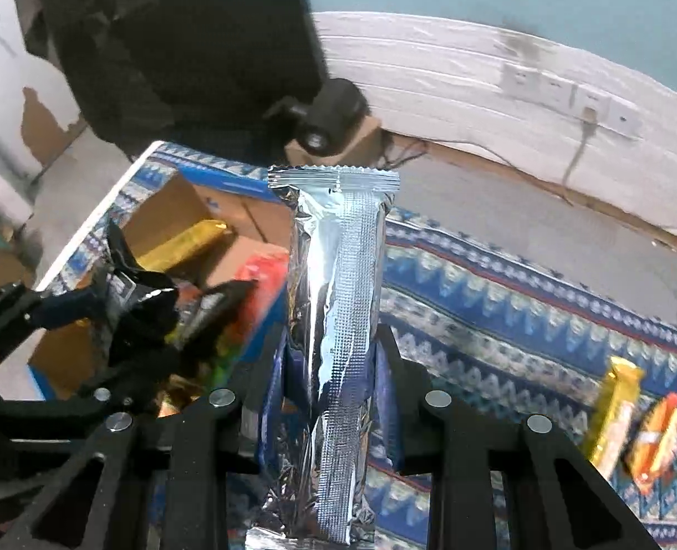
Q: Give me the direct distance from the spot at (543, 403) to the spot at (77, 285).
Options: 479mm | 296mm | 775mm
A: 479mm
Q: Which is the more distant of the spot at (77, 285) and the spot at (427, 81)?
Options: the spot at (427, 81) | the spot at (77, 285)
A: the spot at (427, 81)
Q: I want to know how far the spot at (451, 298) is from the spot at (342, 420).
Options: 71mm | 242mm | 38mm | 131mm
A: 242mm
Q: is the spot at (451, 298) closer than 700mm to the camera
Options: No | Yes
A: Yes
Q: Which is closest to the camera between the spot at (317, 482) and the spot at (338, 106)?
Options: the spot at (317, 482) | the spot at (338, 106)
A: the spot at (317, 482)
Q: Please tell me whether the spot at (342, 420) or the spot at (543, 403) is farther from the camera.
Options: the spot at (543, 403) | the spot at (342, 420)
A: the spot at (543, 403)
